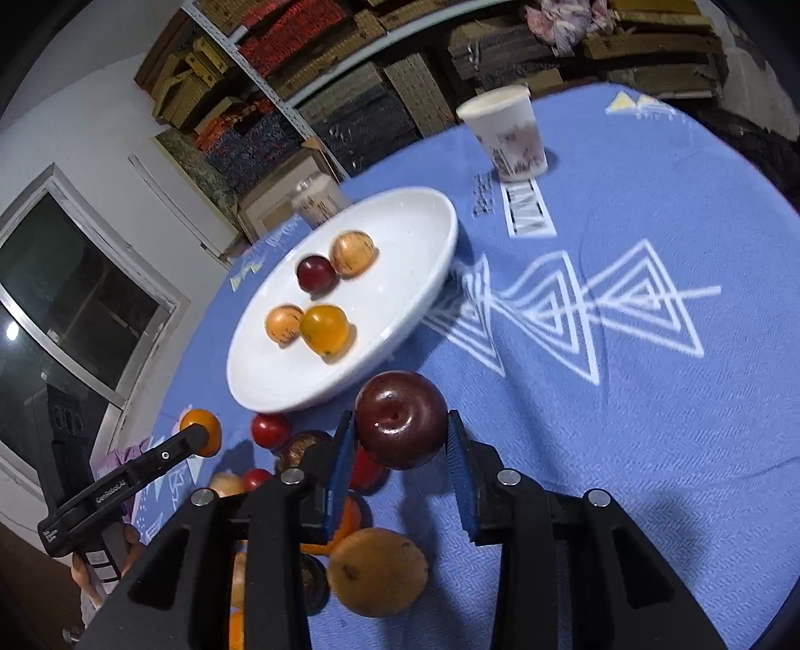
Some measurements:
Prompt: Which direction, as seen by the camera, would carry the pale round fruit at (354, 251) toward the paper cup at (501, 118) rather than away from it: left or right?
Response: Right

Prompt: With the origin at the paper cup at (501, 118) and x increasing to the left in the image, is the pale round fruit at (354, 251)'s x coordinate negative or positive?
Response: Positive

